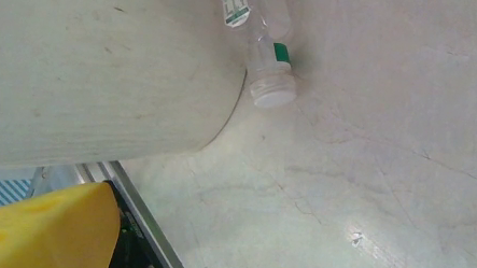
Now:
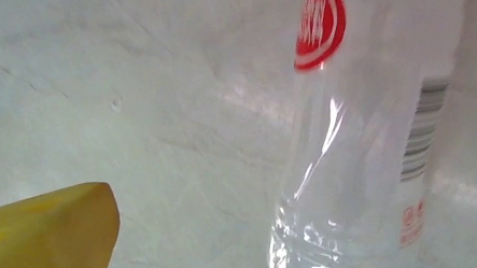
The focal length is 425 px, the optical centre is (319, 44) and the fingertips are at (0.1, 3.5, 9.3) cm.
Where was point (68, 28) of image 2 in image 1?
[338, 176]
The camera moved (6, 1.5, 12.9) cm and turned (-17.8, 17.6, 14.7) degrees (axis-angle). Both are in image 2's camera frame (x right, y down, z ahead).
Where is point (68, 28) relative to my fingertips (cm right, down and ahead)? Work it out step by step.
Same point in image 1: (338, 176)
Lens distortion: small
With the camera's turn undone = (338, 176) rotated by (17.8, -17.6, -14.7) degrees = (223, 50)
Shift in x = 223 - 68 = 155 px
Pixels from centre = 223 - 319 = -96 px
Depth = (focal length * move right - pixels from centre * move ahead) / shift = (425 * 6 - (-96) * 12.9) / 155 = (2550 - (-1238.4)) / 155 = 3788.4 / 155 = 24.4 cm
Right of the camera = (x - centre x) * depth / focal length = (68 - 319) * 24.4 / 425 = -14.4 cm
Down from the camera = (y - centre y) * depth / focal length = (28 - 44) * 24.4 / 425 = -0.9 cm
Offset = (right, down, depth) - fingertips = (-14.4, -0.9, 24.4) - (0.1, 3.5, 9.3) = (-14.5, -4.4, 15.1) cm
Between the fingers? no
